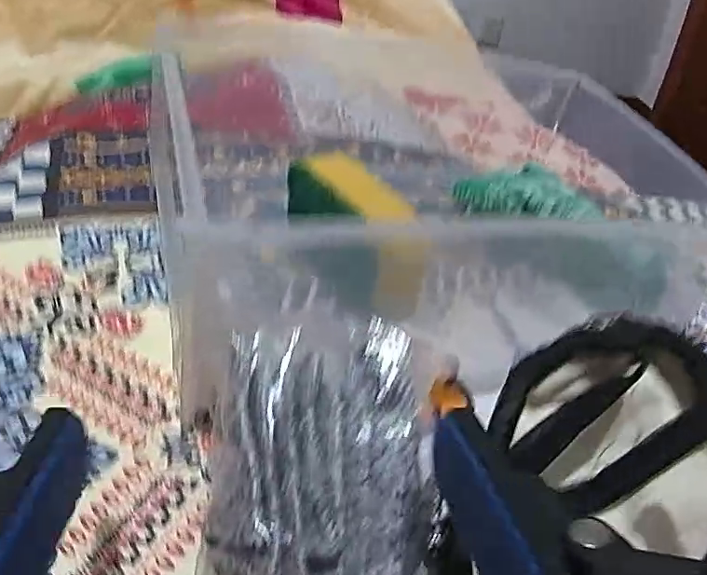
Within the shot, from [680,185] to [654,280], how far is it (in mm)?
81

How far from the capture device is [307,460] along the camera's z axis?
0.128 metres

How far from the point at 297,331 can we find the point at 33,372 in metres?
0.094

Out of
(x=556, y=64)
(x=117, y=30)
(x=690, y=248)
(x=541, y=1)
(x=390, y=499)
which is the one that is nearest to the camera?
(x=390, y=499)

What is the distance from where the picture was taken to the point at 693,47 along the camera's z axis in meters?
1.753

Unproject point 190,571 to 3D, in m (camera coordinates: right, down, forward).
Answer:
(-0.041, 0.076, 0.135)

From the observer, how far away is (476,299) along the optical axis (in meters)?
0.175

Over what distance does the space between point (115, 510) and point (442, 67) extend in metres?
0.264

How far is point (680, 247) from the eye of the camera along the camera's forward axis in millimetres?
198

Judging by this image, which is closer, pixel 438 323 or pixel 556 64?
pixel 438 323

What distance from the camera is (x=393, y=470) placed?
13.6cm

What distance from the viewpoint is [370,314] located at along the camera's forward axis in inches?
6.43

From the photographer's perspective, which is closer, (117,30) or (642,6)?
(117,30)

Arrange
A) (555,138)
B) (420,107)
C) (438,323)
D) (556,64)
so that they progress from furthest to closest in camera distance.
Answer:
(556,64) → (555,138) → (420,107) → (438,323)

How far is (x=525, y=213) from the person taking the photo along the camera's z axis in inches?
10.25

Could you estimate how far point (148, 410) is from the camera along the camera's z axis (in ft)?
0.553

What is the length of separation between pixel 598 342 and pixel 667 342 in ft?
0.085

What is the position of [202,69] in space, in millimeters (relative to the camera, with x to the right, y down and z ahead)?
(-69, -104, 251)

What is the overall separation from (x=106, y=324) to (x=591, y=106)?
0.288 metres

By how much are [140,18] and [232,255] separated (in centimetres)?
52.6

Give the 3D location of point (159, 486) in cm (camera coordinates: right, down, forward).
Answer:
(-5.4, 5.8, 15.1)

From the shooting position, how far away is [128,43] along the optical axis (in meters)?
0.524

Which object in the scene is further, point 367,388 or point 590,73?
point 590,73
